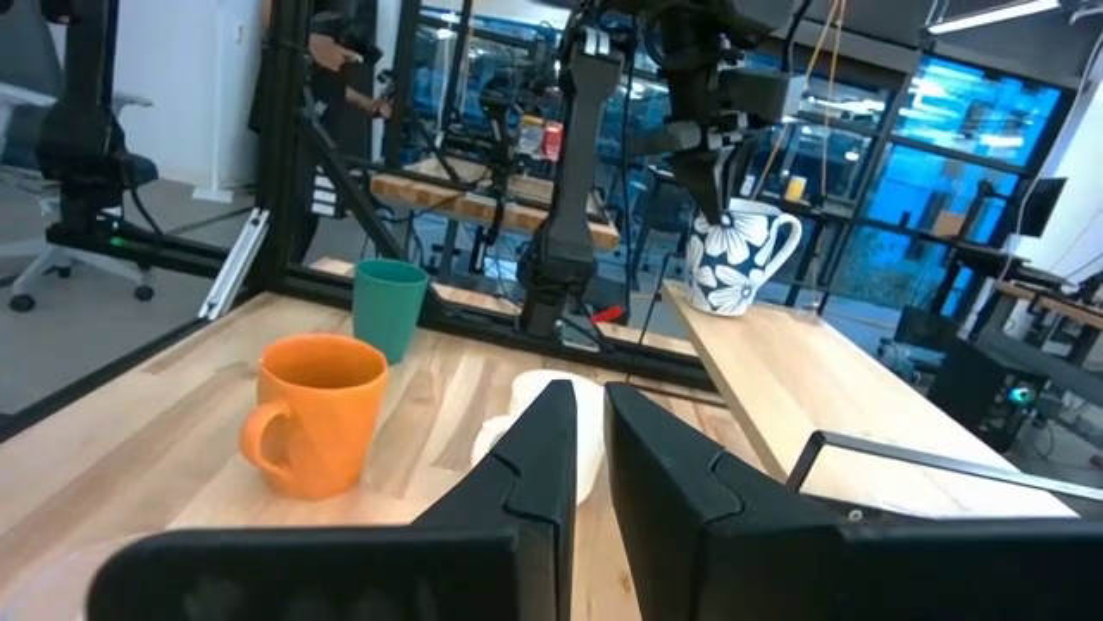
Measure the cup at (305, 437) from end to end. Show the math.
Real size ≈ 11.9 cm
Edge pixels: (289, 495), (334, 335)
Size in the image = √((334 - 289)² + (495 - 335)²) = 166 px
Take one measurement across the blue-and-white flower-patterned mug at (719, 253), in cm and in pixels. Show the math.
Real size ≈ 9.0 cm
Edge pixels: (687, 246), (778, 268)
Size in the image = √((778 - 687)² + (268 - 246)²) = 94 px
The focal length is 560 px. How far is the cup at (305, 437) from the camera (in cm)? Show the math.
Depth = focal length · real size / size in the image = 560 · 11.9 / 166 = 40.1 cm
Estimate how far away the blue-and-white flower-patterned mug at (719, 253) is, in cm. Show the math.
Depth = focal length · real size / size in the image = 560 · 9.0 / 94 = 53.6 cm
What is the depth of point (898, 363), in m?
3.89
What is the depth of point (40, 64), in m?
2.00
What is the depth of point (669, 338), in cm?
86.6
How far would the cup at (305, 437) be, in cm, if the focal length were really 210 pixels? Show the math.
Depth = focal length · real size / size in the image = 210 · 11.9 / 166 = 15.1 cm
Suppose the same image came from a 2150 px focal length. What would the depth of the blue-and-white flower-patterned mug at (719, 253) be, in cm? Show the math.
Depth = focal length · real size / size in the image = 2150 · 9.0 / 94 = 205.9 cm
